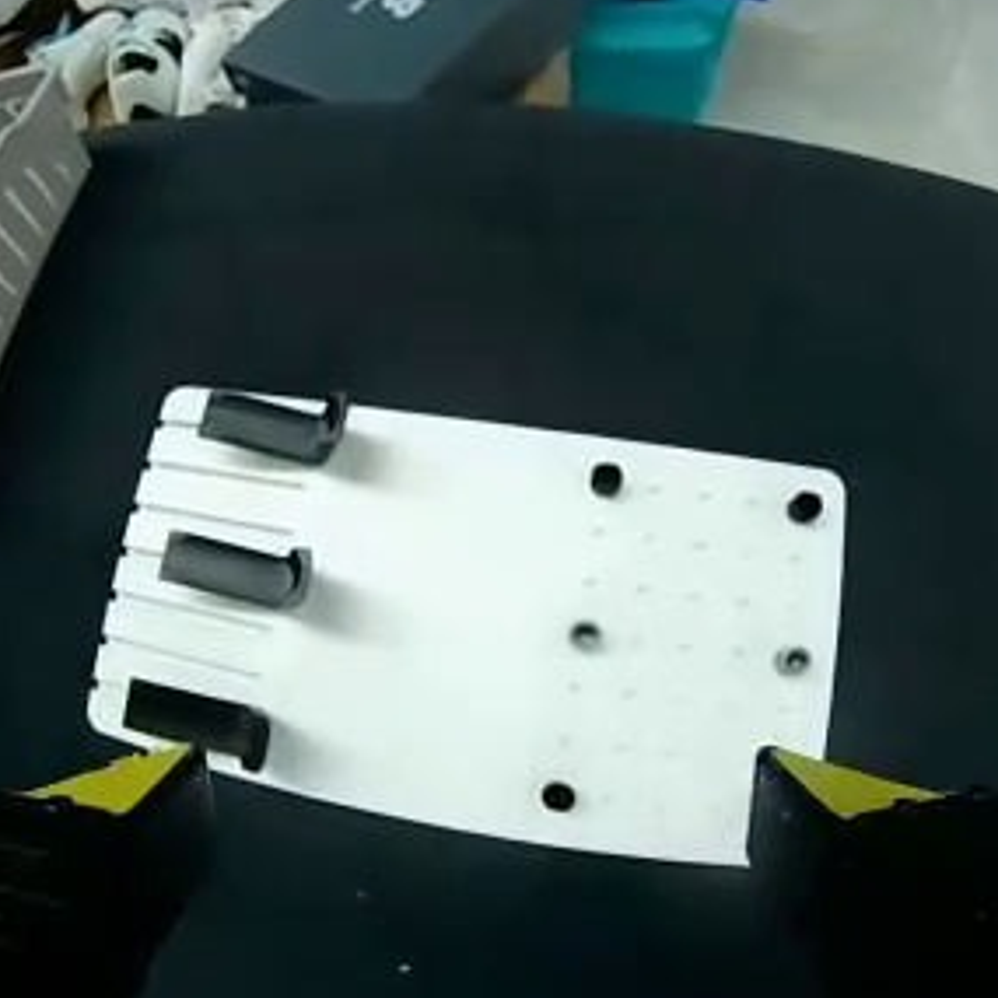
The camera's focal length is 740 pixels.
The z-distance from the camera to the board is 27.1 centimetres.
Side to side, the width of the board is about 15.9 centimetres.
